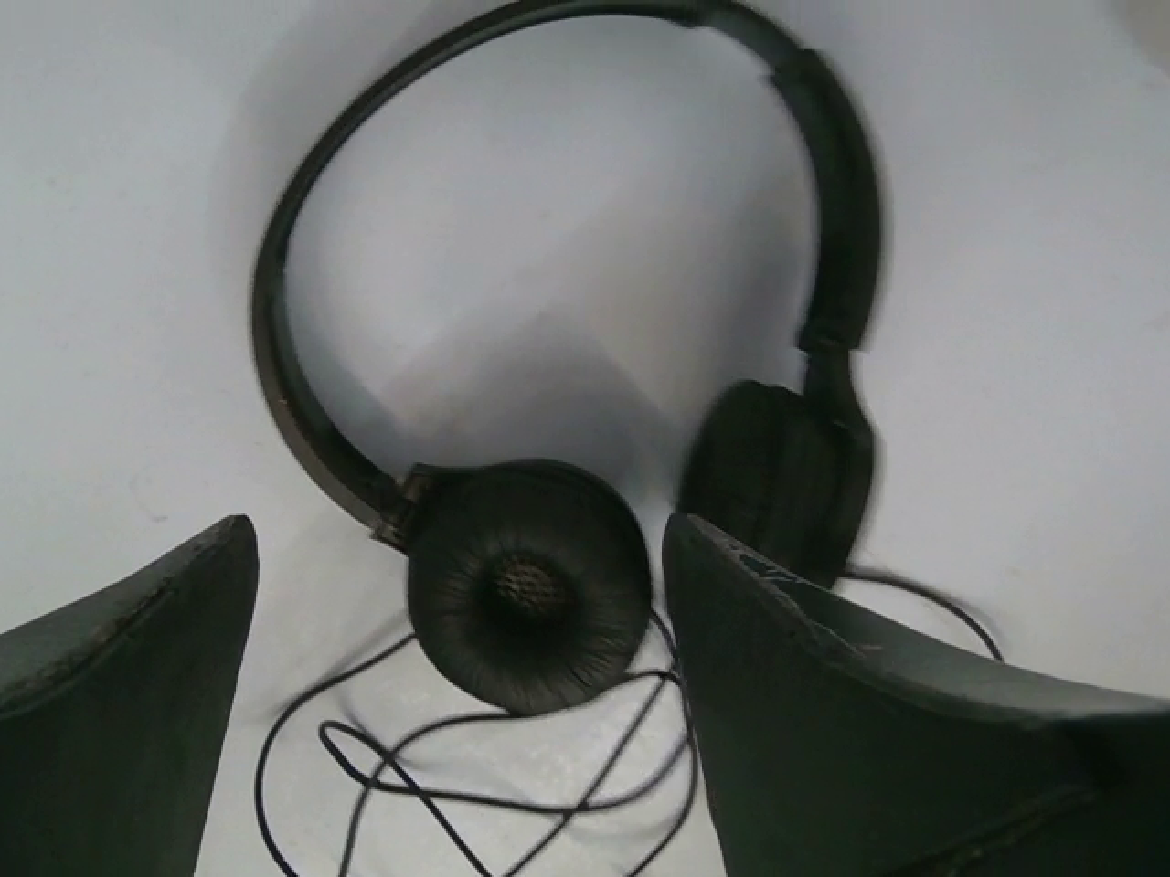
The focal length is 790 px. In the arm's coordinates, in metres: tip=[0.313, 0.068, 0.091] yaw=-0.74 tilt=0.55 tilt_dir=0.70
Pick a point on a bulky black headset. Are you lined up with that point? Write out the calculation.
Bulky black headset: pixel (518, 538)
Spot straight below the gripper: (442, 409)
Offset right in the image ~ 0.017 m
Offset up in the image ~ -0.023 m
Image right, in the arm's axes = (cos(yaw), sin(yaw)) = (cos(-0.74), sin(-0.74)) = (0.738, -0.674)
Image up, in the arm's axes = (-sin(yaw), cos(yaw)) = (0.674, 0.738)
Move = offset right * image right + offset up * image up = 0.017 * (0.738, -0.674) + (-0.023) * (0.674, 0.738) = (-0.003, -0.028) m
New position = tip + move = (0.313, 0.068) + (-0.003, -0.028) = (0.310, 0.040) m
Length of the move = sqrt((-0.003)**2 + (-0.028)**2) = 0.028 m
Lined up (within 0.02 m)? 0.028 >= 0.02, so no
